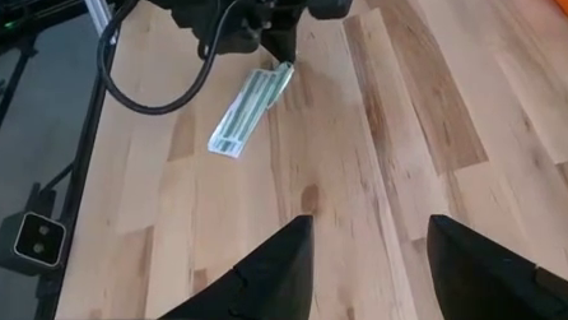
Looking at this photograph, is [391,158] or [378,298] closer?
[378,298]

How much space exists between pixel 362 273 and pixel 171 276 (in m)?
0.169

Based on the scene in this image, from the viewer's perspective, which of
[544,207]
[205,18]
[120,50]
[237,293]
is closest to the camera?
[237,293]

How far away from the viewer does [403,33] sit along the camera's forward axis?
16.65 inches

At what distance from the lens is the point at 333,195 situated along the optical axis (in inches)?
13.88

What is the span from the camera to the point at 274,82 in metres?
0.453

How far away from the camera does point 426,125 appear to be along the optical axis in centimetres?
35.4

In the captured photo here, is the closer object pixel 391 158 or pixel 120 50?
pixel 391 158

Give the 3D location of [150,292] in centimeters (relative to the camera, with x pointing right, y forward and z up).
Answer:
(-11.2, 37.1, -11.4)

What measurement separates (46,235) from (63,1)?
46.4cm

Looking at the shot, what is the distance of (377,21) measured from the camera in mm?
448

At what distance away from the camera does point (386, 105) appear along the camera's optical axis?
1.254 feet

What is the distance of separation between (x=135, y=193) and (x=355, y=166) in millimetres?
230

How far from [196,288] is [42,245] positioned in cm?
15.8

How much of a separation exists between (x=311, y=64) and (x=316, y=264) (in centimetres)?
22.4

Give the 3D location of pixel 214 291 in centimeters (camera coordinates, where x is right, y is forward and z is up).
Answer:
(-1.1, 6.8, -2.1)

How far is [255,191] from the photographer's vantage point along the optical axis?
0.386 meters

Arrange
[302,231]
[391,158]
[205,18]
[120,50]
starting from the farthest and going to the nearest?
1. [120,50]
2. [391,158]
3. [205,18]
4. [302,231]

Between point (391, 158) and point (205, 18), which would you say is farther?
point (391, 158)

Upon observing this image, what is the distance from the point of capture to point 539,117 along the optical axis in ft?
1.037

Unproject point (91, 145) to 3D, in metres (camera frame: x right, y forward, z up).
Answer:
(-0.220, 0.508, 0.016)

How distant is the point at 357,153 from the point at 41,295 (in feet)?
1.053

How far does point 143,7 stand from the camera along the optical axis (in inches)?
25.33
